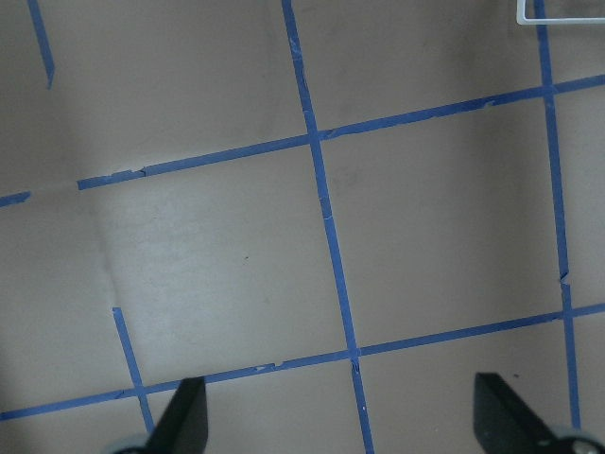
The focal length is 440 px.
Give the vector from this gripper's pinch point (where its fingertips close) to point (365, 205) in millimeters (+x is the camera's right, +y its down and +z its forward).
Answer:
(52, -80, 297)

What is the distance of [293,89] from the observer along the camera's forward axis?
43.5 centimetres

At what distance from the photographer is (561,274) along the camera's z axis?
47.0cm

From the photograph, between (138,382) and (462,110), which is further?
(138,382)

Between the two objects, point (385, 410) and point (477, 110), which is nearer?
point (477, 110)

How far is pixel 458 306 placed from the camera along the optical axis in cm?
47.8

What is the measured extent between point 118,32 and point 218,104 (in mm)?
117

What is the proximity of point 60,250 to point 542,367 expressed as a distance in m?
0.544

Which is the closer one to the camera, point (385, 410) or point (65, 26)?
point (65, 26)

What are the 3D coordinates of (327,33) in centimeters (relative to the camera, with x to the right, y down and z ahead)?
(2.2, -18.7, 42.4)

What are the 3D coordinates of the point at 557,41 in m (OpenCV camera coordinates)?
(0.245, -0.180, 0.424)

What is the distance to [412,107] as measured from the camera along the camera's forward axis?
0.437m

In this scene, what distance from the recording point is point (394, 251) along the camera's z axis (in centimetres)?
46.6

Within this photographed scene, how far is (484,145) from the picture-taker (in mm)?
444

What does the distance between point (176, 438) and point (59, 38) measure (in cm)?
44.5

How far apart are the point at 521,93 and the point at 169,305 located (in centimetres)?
42.5

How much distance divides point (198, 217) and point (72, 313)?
179 mm

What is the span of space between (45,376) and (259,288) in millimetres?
267

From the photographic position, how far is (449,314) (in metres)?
0.480

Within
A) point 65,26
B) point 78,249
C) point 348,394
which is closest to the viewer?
point 65,26

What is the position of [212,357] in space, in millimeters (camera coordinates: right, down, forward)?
(-103, 145, 491)

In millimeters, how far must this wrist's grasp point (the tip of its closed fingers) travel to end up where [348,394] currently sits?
366

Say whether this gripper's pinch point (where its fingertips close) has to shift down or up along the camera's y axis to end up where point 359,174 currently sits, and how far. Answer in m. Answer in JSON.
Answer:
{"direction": "up", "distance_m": 0.111}

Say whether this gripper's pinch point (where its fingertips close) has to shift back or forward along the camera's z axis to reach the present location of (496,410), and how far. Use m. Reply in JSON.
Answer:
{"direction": "back", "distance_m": 0.033}

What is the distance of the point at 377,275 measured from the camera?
47.2 cm

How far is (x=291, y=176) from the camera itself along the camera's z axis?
0.452m

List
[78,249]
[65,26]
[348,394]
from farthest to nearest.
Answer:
[348,394] > [78,249] > [65,26]
